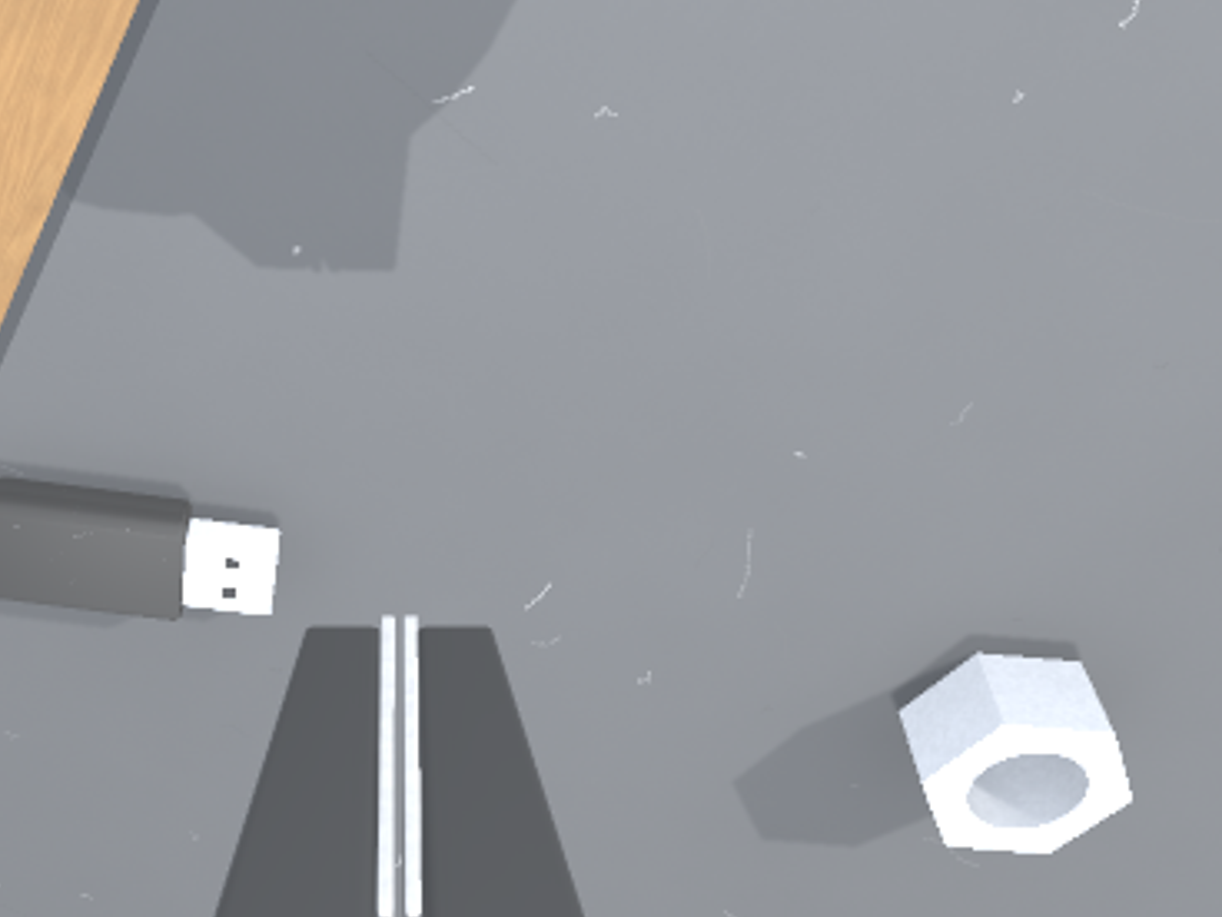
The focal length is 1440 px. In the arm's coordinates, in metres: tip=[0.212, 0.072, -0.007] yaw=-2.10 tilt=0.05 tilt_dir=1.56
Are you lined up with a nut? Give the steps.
Nut: pixel (1004, 722)
Where the gripper would land: (418, 332)
Offset right in the image: about 0.080 m
Offset up in the image: about -0.051 m
Image right, in the arm's axes = (cos(yaw), sin(yaw)) = (cos(-2.10), sin(-2.10)) = (-0.505, -0.863)
Image up, in the arm's axes = (-sin(yaw), cos(yaw)) = (0.863, -0.505)
Move = offset right * image right + offset up * image up = 0.080 * (-0.505, -0.863) + (-0.051) * (0.863, -0.505) = (-0.084, -0.043) m
New position = tip + move = (0.212, 0.072) + (-0.084, -0.043) = (0.128, 0.029) m
Length of the move = sqrt((-0.084)^2 + (-0.043)^2) = 0.094 m
Lined up (within 0.02 m)? 0.094 >= 0.02, so no
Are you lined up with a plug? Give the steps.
Plug: pixel (107, 549)
Where the gripper would land: (418, 332)
Offset right in the image: about -0.040 m
Offset up in the image: about -0.029 m
Image right, in the arm's axes = (cos(yaw), sin(yaw)) = (cos(-2.10), sin(-2.10)) = (-0.505, -0.863)
Image up, in the arm's axes = (-sin(yaw), cos(yaw)) = (0.863, -0.505)
Move = offset right * image right + offset up * image up = -0.040 * (-0.505, -0.863) + (-0.029) * (0.863, -0.505) = (-0.005, 0.049) m
New position = tip + move = (0.212, 0.072) + (-0.005, 0.049) = (0.207, 0.121) m
Length of the move = sqrt((-0.005)^2 + 0.049^2) = 0.049 m
Lined up (within 0.02 m)? 0.049 >= 0.02, so no
